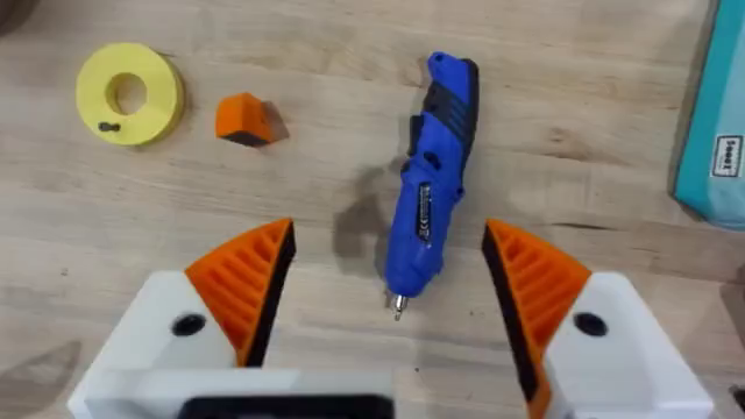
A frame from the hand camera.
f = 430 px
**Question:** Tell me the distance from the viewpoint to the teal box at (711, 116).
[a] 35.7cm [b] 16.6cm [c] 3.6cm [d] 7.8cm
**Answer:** [a] 35.7cm

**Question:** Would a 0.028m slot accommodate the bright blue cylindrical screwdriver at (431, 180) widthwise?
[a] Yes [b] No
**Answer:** [b] No

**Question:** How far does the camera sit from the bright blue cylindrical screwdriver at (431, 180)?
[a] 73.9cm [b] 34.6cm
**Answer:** [b] 34.6cm

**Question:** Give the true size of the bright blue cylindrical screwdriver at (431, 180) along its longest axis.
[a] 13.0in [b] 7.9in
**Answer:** [b] 7.9in

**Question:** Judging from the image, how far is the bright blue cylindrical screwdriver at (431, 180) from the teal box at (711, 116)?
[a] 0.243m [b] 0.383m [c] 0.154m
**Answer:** [a] 0.243m

